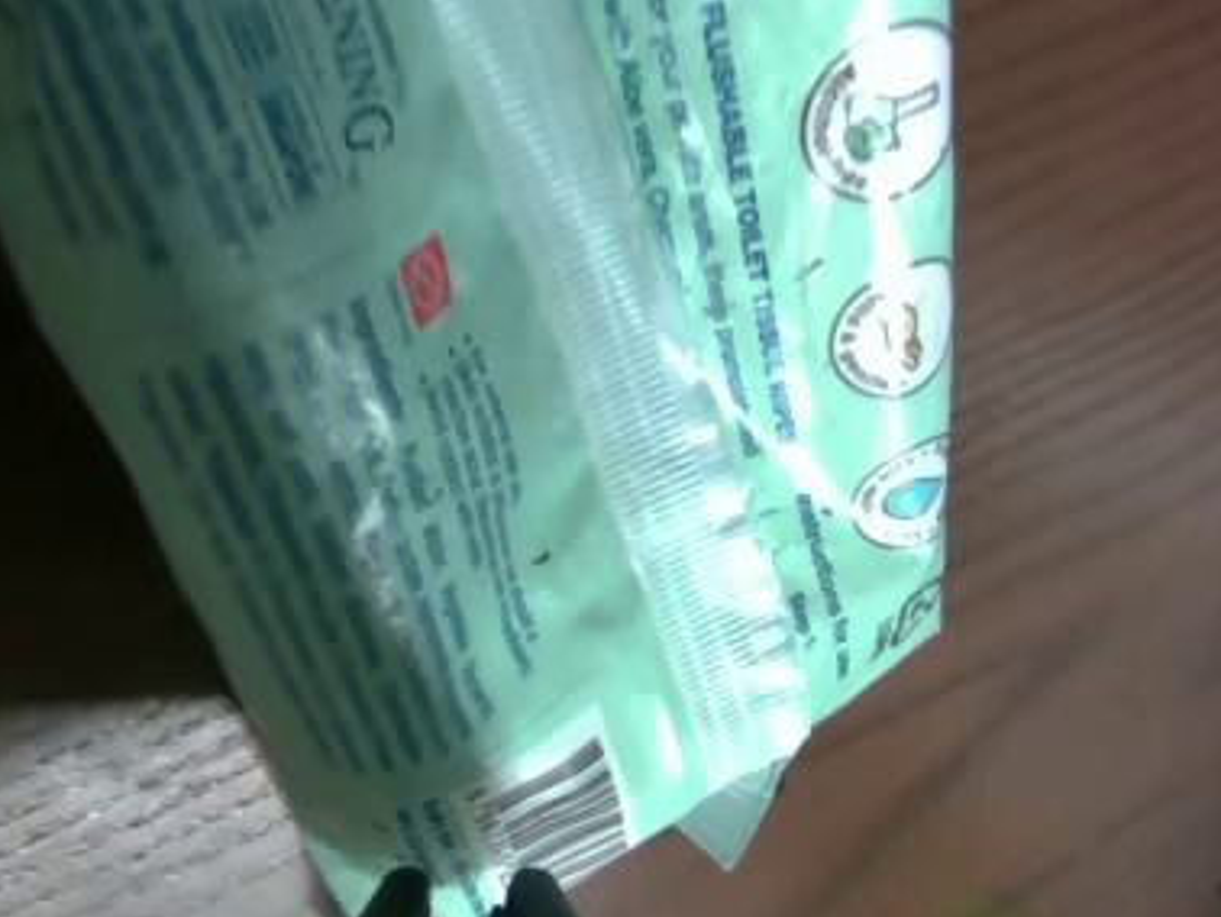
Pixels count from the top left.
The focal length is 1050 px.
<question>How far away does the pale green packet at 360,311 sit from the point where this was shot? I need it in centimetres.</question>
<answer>7.0 cm</answer>
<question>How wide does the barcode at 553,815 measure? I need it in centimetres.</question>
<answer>1.1 cm</answer>
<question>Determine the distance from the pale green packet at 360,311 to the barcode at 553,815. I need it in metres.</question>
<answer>0.050 m</answer>
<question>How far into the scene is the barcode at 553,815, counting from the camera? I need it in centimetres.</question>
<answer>9.6 cm</answer>
